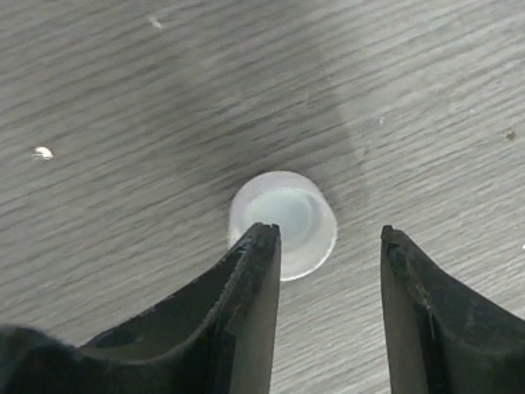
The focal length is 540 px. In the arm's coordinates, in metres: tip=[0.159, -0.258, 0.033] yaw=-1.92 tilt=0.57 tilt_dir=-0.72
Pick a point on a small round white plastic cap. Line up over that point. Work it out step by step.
Small round white plastic cap: pixel (282, 198)
Going straight down, the gripper lands at: (315, 211)
Offset right in the picture ≈ -0.010 m
Offset up in the picture ≈ 0.005 m
Picture right, in the arm's axes = (cos(yaw), sin(yaw)) = (cos(-1.92), sin(-1.92)) = (-0.342, -0.940)
Picture up, in the arm's axes = (-sin(yaw), cos(yaw)) = (0.940, -0.342)
Move = offset right · picture right + offset up · picture up = -0.010 · (-0.342, -0.940) + 0.005 · (0.940, -0.342) = (0.008, 0.008) m
New position = tip + move = (0.159, -0.258) + (0.008, 0.008) = (0.167, -0.250) m
Length of the move = √(0.008² + 0.008²) = 0.011 m
Lined up to begin with (within 0.02 m)? 0.011 < 0.02, so yes
